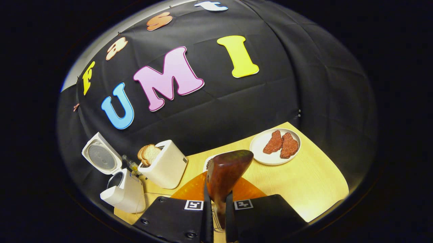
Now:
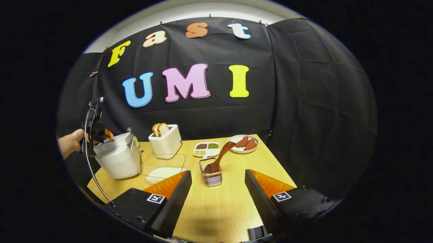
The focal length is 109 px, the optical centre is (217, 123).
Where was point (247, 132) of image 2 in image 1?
[272, 122]
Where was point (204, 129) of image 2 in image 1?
[214, 132]
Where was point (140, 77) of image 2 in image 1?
[114, 92]
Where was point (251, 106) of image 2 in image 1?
[268, 84]
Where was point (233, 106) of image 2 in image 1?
[242, 90]
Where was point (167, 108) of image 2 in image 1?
[157, 119]
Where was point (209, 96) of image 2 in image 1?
[203, 85]
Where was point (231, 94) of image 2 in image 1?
[235, 74]
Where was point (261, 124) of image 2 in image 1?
[287, 104]
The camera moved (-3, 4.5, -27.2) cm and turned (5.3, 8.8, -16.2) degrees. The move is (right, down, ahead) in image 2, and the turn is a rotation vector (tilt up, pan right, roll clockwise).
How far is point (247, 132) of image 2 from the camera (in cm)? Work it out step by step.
In image 1: (272, 122)
Lens distortion: too large to triangulate
Estimated depth ~ 94.2 cm
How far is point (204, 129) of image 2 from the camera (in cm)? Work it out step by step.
In image 1: (214, 132)
Lens distortion: small
Corrected for the turn = (214, 132) rotated by (-5.3, -8.8, 16.2) degrees = (193, 139)
Disparity in x = 193 - 204 = -11 px
Pixels from centre = 193 - 217 = -24 px
Depth = (focal length * move right - pixels from centre * move ahead) / disparity = (109 * (-3) - (-24) * (-27.2)) / (-11) = (-327 - 652.8) / (-11) = -979.8 / (-11) = 89.1 cm
